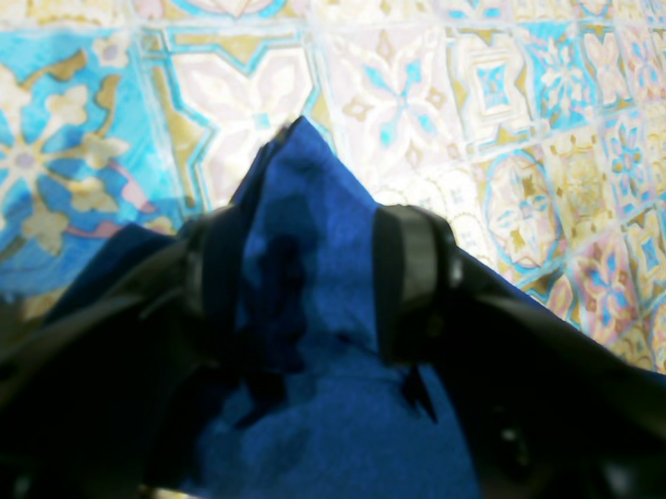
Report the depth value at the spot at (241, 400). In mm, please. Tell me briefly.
141 millimeters.
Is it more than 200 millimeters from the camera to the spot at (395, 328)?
No.
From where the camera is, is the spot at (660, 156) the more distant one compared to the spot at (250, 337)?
Yes.
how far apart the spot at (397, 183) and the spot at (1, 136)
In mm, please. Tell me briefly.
~171 millimeters
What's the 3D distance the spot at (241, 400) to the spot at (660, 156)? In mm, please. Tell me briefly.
approx 489 millimeters
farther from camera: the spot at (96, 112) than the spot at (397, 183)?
No.
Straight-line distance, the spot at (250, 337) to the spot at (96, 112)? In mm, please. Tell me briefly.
About 102 millimeters, straight-line.
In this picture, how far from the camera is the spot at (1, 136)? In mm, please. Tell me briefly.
The camera is 121 millimeters from the spot at (1, 136).
